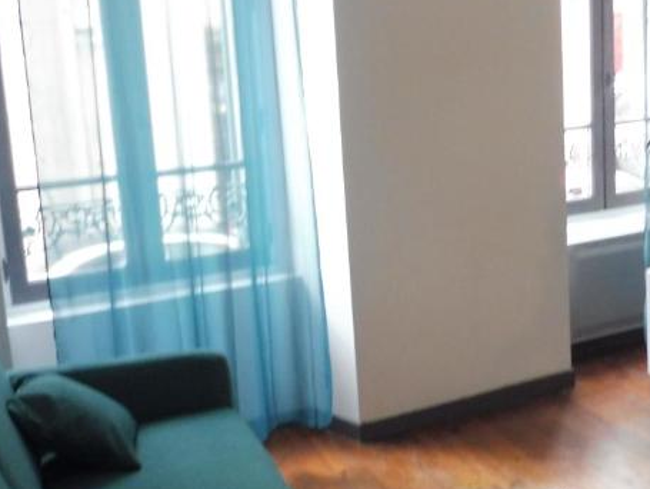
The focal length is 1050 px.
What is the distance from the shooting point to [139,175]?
3.66 meters

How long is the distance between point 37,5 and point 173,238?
0.90 m

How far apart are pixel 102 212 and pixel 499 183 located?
5.13ft

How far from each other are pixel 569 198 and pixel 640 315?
2.15 feet

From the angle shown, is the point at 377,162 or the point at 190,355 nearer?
the point at 190,355

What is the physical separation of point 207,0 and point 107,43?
0.40m

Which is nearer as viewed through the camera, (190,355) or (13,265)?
(190,355)

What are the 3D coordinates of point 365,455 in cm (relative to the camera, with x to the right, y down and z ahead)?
(15, 78, 389)

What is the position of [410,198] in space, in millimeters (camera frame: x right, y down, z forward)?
(328, -175, 4017)

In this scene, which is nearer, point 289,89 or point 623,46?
point 289,89

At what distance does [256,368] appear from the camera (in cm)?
395

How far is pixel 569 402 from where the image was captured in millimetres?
4333

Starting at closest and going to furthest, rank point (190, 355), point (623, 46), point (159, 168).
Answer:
point (190, 355), point (159, 168), point (623, 46)

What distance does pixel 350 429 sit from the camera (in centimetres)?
405

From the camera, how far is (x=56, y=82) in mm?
3555

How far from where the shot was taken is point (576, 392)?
4446mm

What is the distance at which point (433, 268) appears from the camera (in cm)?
410

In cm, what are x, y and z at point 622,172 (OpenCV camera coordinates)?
(145, -35, 511)

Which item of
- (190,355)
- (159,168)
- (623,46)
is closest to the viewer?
(190,355)

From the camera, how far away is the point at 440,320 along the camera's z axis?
414 centimetres

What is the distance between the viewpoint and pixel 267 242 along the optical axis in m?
3.93

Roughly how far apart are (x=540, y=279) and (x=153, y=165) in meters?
1.68

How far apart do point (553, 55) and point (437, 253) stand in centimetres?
94
